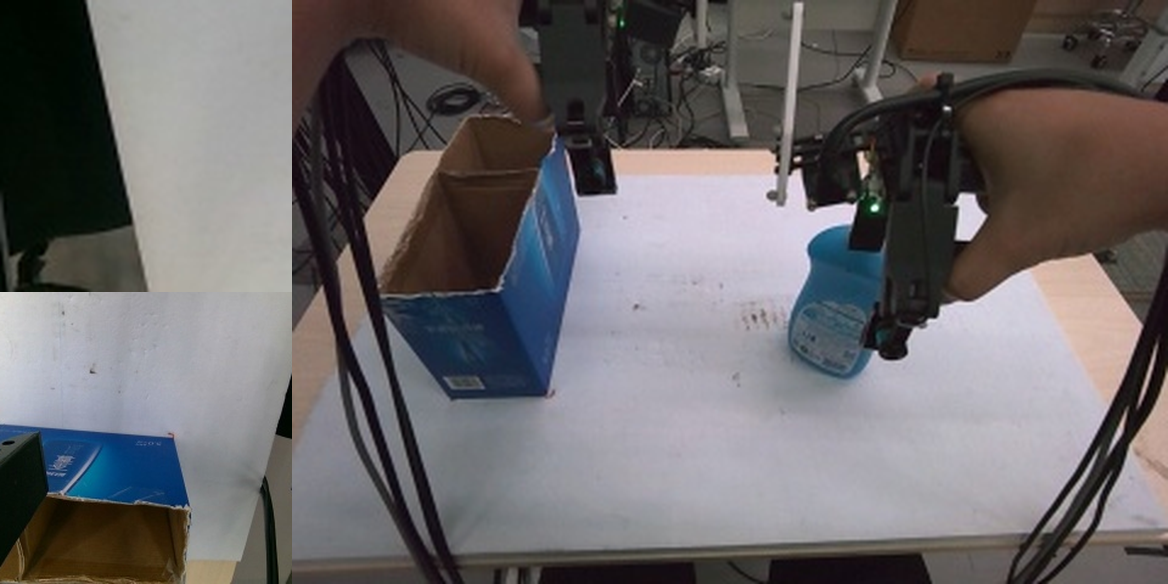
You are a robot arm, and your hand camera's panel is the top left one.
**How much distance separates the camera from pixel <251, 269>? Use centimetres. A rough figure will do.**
Approximately 33cm.

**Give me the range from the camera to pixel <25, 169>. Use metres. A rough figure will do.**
Approximately 0.40m.

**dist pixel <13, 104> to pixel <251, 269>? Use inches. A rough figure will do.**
Approximately 7in.

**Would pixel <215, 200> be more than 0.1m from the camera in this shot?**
Yes.

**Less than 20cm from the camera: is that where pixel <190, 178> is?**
No.

